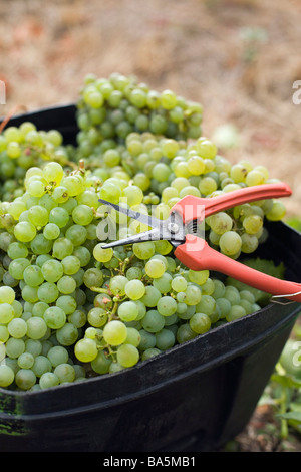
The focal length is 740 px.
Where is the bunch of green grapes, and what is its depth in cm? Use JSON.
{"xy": [195, 179], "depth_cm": 67.3}
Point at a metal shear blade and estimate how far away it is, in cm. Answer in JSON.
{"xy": [156, 224], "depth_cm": 60.4}
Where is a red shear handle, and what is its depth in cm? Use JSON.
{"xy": [228, 200], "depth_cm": 62.2}
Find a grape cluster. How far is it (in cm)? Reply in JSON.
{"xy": [130, 112], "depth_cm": 76.5}
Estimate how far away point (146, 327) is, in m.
0.585
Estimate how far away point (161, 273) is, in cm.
58.2
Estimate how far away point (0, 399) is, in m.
0.547
